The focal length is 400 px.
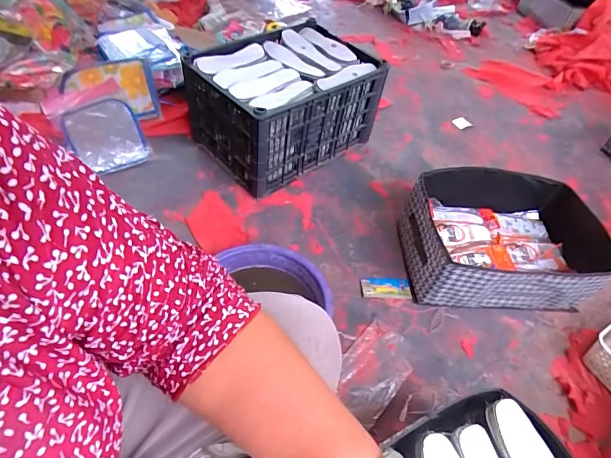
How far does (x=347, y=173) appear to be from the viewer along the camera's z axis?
1.299m

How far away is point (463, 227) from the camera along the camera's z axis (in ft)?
3.531

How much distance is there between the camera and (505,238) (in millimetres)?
1087

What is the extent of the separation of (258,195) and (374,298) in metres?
0.466

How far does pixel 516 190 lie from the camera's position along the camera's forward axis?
3.621ft

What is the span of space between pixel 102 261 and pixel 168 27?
1.779 m

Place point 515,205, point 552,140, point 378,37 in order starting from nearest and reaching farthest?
1. point 515,205
2. point 552,140
3. point 378,37

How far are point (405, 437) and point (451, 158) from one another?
3.525 ft

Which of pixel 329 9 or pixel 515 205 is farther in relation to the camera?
pixel 329 9

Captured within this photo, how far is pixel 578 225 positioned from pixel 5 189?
1.216 metres

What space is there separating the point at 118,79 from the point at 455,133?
3.995ft

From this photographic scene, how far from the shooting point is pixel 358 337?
0.906m

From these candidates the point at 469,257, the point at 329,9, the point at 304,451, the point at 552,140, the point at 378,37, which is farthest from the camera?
the point at 329,9

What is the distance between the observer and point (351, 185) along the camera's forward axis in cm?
126.1

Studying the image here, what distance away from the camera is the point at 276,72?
118.6 centimetres

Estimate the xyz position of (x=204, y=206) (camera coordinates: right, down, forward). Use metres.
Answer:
(-0.297, -0.067, 1.184)

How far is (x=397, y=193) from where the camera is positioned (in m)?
1.227

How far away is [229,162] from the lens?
123.2 centimetres

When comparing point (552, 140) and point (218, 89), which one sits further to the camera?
point (552, 140)

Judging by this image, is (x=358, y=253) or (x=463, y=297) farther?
(x=358, y=253)

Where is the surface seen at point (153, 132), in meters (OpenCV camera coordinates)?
(-0.528, -0.335, 1.408)

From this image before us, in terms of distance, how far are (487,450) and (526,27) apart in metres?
2.430

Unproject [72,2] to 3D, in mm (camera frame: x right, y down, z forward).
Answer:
(-901, -878, 1572)
